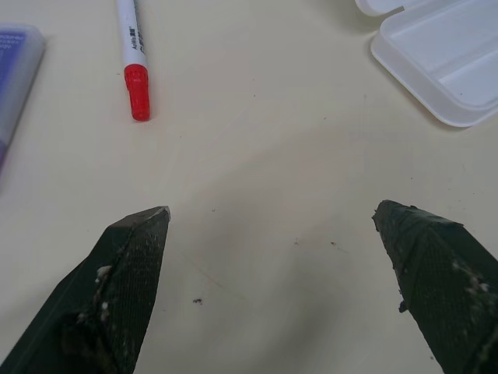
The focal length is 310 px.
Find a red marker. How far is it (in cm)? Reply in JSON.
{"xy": [134, 54], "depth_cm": 17.7}
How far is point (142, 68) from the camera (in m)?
0.174
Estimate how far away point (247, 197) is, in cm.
15.5
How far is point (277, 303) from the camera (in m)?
0.135
